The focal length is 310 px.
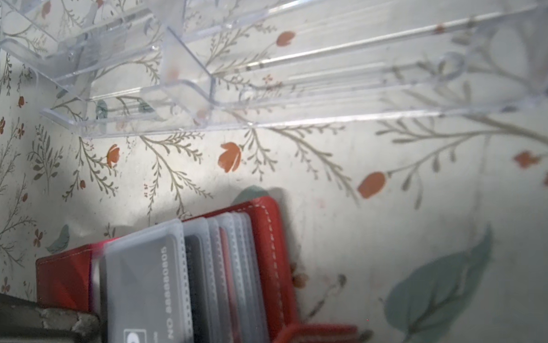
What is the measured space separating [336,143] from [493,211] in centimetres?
4.2

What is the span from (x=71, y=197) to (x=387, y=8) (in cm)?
17.8

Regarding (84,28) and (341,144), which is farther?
(84,28)

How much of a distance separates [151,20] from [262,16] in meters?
0.070

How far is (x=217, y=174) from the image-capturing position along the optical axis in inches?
4.95

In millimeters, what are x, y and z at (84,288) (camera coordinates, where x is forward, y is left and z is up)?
(115, 80, -46)

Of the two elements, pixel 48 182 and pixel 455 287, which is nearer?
pixel 455 287

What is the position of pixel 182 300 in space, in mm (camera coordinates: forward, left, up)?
(85, 27, -35)

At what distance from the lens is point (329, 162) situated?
4.26 inches

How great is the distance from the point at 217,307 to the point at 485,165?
0.077m

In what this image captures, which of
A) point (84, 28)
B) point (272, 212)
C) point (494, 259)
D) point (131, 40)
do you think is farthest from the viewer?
point (84, 28)

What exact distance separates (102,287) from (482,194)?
122 mm

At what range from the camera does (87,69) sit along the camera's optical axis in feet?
0.601

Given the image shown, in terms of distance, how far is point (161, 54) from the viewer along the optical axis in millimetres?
155

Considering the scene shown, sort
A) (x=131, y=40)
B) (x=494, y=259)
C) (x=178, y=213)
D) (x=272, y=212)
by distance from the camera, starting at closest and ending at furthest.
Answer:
(x=494, y=259), (x=272, y=212), (x=178, y=213), (x=131, y=40)

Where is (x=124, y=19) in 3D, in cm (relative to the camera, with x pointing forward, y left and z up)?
(17.3, 8.7, 8.2)

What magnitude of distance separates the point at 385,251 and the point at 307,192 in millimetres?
28

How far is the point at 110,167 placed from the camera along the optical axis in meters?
0.157

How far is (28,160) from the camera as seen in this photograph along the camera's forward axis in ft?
0.662

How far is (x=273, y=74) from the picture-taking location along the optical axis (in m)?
0.124

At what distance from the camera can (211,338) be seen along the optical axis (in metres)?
0.084

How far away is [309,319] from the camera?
0.101 meters

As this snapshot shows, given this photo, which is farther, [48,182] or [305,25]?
[48,182]
